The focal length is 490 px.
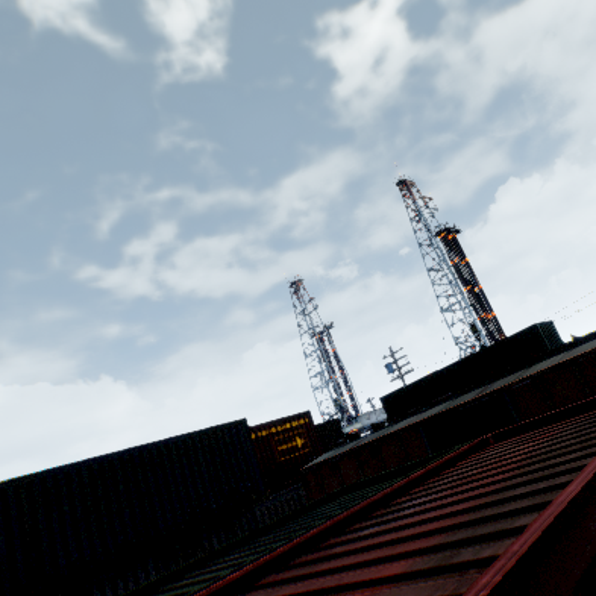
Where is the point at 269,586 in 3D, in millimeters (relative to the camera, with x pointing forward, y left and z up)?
(3217, 158, -1820)

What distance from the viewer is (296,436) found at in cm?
2350

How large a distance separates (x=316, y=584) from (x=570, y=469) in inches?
60.7

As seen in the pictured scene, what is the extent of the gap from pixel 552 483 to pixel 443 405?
10.9 m

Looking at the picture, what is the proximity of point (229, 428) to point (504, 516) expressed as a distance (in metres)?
17.0

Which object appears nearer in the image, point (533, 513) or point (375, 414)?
point (533, 513)

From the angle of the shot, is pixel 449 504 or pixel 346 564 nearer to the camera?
pixel 346 564

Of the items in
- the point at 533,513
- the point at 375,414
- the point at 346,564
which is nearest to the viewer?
the point at 533,513

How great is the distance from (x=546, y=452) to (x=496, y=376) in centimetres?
946

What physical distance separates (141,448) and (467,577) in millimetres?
16070

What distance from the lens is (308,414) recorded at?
24452mm

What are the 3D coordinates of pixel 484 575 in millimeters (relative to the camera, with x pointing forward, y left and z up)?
(1312, -514, -760)

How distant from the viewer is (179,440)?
1721 centimetres

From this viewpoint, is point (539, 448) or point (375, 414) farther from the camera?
point (375, 414)

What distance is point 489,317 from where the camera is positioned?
6207 centimetres

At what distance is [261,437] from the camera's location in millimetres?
22342

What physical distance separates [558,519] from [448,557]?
2.16ft

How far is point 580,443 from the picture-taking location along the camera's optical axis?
3.41 m

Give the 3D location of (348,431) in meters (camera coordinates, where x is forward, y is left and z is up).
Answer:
(76.74, -8.23, -20.98)

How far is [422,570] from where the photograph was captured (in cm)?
204

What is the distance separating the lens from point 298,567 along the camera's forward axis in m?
3.40

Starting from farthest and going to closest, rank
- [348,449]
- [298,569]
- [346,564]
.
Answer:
[348,449] > [298,569] > [346,564]

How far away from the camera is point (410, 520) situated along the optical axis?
320cm
